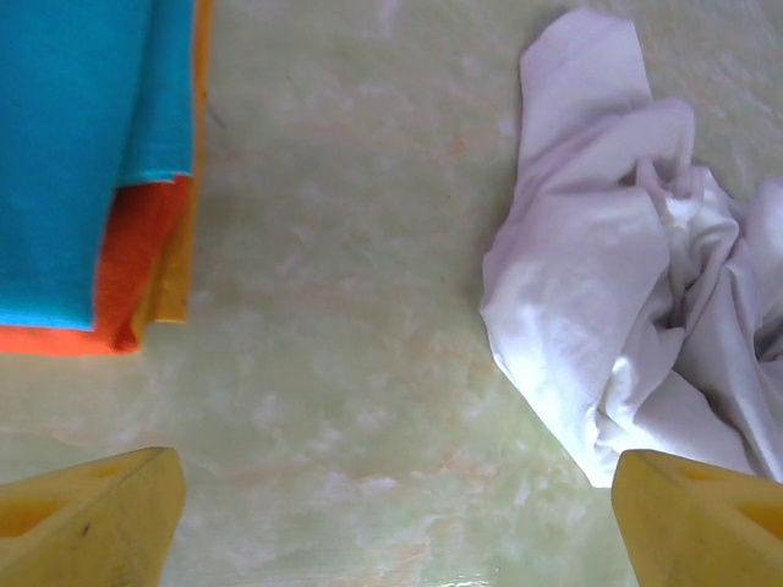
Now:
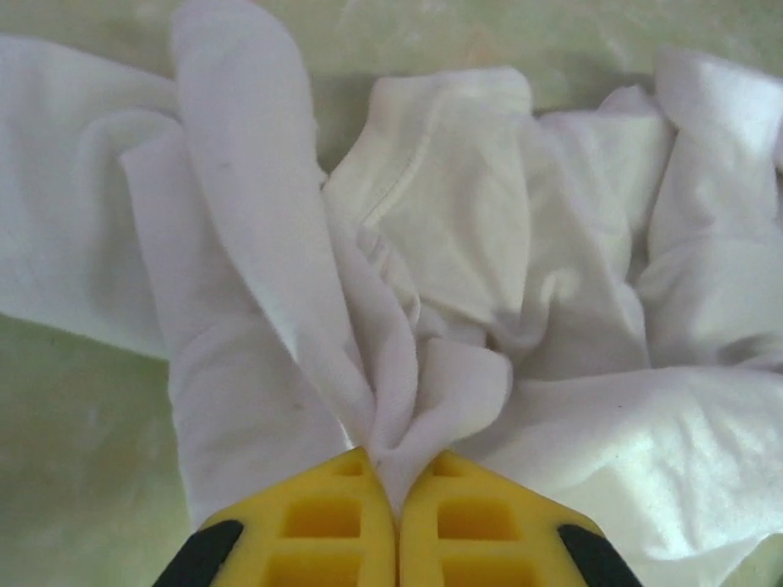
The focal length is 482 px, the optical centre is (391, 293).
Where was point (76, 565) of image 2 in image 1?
[392, 401]
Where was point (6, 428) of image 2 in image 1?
[367, 307]
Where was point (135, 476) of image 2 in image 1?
[427, 360]
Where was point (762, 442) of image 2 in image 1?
out of view
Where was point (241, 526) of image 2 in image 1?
on the gripper
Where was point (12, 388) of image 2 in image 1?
[373, 284]
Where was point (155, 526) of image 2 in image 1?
[433, 394]
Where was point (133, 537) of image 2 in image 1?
[421, 396]
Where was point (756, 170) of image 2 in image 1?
out of view
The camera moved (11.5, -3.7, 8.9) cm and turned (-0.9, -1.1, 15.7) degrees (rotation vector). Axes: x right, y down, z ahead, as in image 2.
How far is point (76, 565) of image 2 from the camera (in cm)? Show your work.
Match in image 1: (392, 401)
Lens distortion: small
With the camera's turn undone = (392, 401) rotated by (0.9, 1.1, -15.7) degrees = (429, 388)
Disparity in x = 429 - 76 = 353 px
Pixels from centre = 429 - 391 = 38 px
Depth = (focal length × move right - pixels from centre × move ahead) / disparity = (482 × 11.5 - 38 × 8.9) / 353 = (5543 - 338.2) / 353 = 5204.8 / 353 = 14.7 cm
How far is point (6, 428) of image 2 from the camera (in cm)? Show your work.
Match in image 1: (367, 307)
Lens distortion: small
With the camera's turn undone = (367, 307) rotated by (0.9, 1.1, -15.7) degrees = (380, 304)
Disparity in x = 380 - 6 = 374 px
Pixels from centre = 380 - 391 = -11 px
Depth = (focal length × move right - pixels from centre × move ahead) / disparity = (482 × 11.5 - (-11) × 8.9) / 374 = (5543 - (-97.9)) / 374 = 5640.9 / 374 = 15.1 cm
